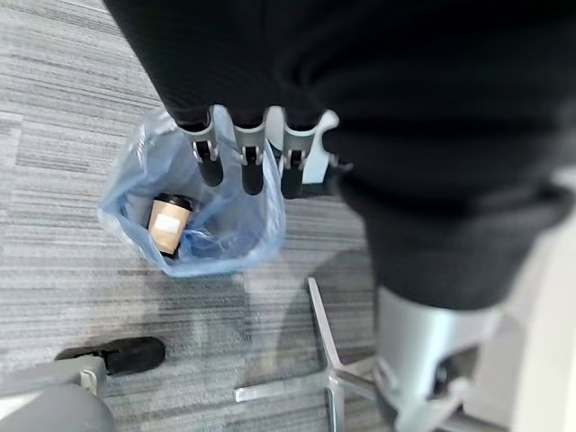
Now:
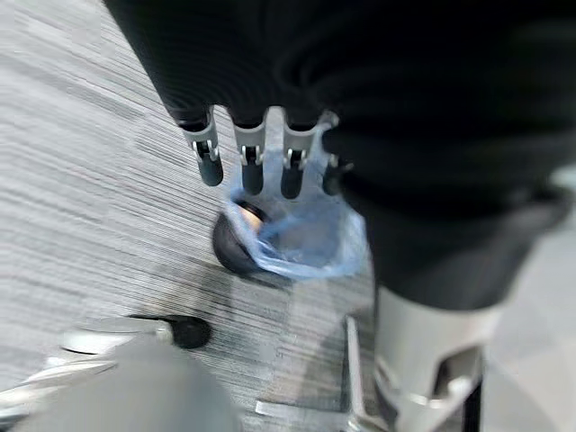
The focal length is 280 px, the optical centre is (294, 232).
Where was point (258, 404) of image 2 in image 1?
[237, 392]
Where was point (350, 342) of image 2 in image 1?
[315, 302]
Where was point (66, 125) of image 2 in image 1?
out of view
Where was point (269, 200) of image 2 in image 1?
[188, 187]
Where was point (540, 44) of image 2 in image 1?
on the gripper
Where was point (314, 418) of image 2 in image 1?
[297, 384]
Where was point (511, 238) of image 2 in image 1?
on the gripper
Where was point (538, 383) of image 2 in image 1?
hidden
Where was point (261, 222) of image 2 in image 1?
[189, 212]
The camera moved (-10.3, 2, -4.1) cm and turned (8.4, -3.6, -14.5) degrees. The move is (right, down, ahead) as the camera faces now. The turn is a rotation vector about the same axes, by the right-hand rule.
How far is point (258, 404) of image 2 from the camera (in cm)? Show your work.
In image 1: (237, 392)
Lens distortion: small
Corrected for the turn = (237, 392) rotated by (-8.4, 3.6, 14.5) degrees = (204, 429)
Disparity in x = 204 - 258 = -54 px
Pixels from centre = 204 - 294 = -90 px
Depth = (focal length · move right - pixels from centre · move ahead) / disparity = (280 · (-10.3) - (-90) · (-4.1)) / (-54) = (-2884 - 369) / (-54) = -3253 / (-54) = 60.2 cm
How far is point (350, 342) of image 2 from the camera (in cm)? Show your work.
In image 1: (315, 302)
Lens distortion: small
Corrected for the turn = (315, 302) rotated by (-8.4, 3.6, 14.5) degrees = (310, 353)
Disparity in x = 310 - 350 = -40 px
Pixels from centre = 310 - 294 = 16 px
Depth = (focal length · move right - pixels from centre · move ahead) / disparity = (280 · (-10.3) - 16 · (-4.1)) / (-40) = (-2884 - (-65.6)) / (-40) = -2818.4 / (-40) = 70.5 cm
